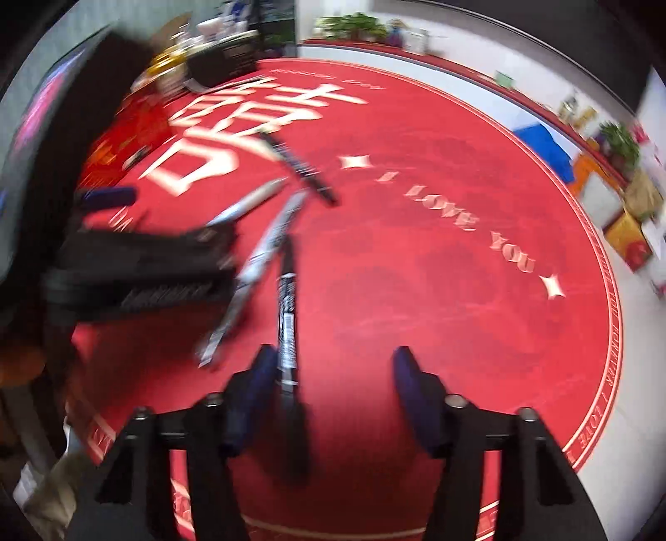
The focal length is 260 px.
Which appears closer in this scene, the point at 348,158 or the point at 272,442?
the point at 272,442

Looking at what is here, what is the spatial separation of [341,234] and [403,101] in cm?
27.2

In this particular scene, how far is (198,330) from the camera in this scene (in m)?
0.130

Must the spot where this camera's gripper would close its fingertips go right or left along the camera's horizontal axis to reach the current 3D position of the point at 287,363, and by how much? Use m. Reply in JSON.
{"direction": "left", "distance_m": 0.025}

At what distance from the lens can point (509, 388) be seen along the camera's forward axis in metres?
0.115

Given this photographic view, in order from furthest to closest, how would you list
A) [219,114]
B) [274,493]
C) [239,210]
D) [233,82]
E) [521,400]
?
1. [233,82]
2. [219,114]
3. [239,210]
4. [521,400]
5. [274,493]

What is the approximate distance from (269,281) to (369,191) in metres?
0.101

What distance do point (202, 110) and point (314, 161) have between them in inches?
9.90

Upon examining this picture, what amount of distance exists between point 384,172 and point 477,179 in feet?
0.307

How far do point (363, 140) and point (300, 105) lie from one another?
12.1 cm

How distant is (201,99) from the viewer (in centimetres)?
31.2

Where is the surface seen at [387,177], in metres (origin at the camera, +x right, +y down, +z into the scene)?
(0.042, -0.087, 0.193)

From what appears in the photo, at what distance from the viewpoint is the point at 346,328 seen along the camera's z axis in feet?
0.438

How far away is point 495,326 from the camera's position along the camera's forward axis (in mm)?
134

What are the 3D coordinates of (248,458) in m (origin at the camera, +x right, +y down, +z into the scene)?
(-0.043, 0.085, 0.099)

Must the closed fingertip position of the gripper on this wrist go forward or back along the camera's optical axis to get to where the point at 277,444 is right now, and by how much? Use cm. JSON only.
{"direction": "back", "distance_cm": 2.5}

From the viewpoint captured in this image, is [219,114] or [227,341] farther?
[219,114]

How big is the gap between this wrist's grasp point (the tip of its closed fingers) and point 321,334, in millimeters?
14

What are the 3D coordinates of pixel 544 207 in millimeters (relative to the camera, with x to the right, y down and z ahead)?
(219, -82, 194)

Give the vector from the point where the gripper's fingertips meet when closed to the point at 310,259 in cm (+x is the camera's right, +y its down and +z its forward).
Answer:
(-1.6, -5.2, 2.4)

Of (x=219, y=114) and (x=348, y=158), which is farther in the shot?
(x=219, y=114)

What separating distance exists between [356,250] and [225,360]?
10.0 centimetres

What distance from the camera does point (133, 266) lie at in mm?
73

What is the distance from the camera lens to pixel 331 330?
133 mm

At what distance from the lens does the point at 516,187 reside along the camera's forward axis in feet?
0.667

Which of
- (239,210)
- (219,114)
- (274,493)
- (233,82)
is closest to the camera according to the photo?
(274,493)

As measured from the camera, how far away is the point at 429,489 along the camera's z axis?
92 millimetres
